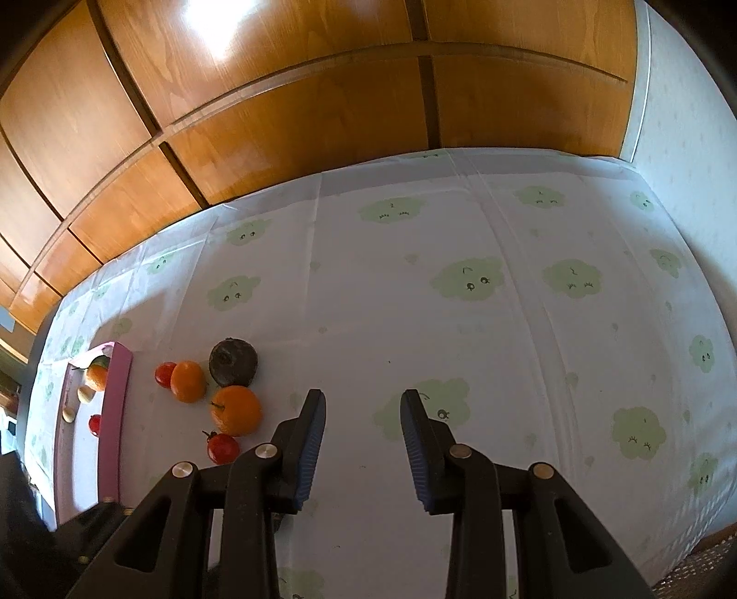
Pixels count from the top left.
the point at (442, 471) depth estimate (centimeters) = 7.0
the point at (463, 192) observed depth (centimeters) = 28.8
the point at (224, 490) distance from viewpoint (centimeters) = 6.4
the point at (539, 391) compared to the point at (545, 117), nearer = point at (539, 391)
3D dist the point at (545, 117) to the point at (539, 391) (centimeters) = 39.8
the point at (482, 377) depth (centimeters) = 18.8
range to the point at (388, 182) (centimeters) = 31.9
